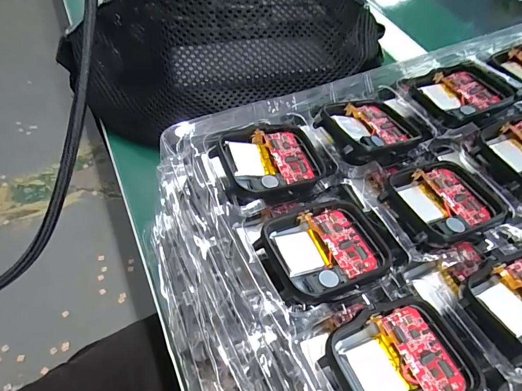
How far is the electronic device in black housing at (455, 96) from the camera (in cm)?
18.5
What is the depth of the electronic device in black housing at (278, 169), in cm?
15.8
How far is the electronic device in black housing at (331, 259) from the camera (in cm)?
13.4
